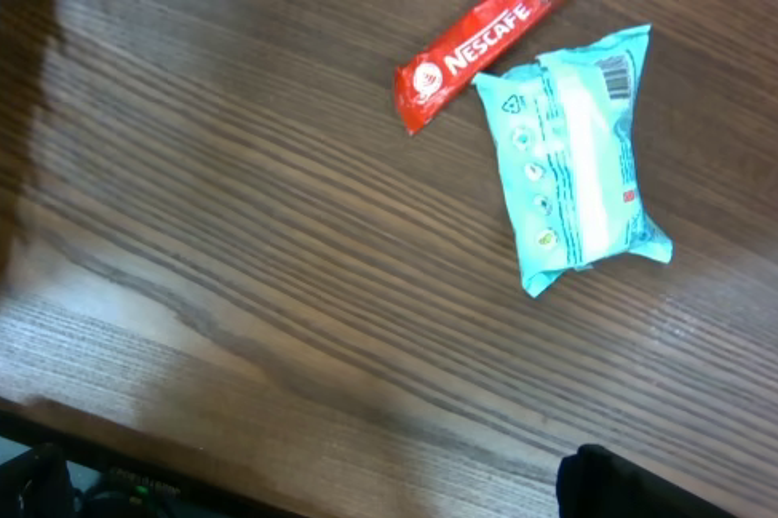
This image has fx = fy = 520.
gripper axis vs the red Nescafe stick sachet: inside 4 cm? no
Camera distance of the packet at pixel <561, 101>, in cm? 24.6 cm
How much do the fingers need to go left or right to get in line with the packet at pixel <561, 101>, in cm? right 11.4 cm
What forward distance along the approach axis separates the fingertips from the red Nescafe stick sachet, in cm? 21.9 cm
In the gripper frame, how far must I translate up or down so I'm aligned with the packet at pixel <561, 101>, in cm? up 4.4 cm
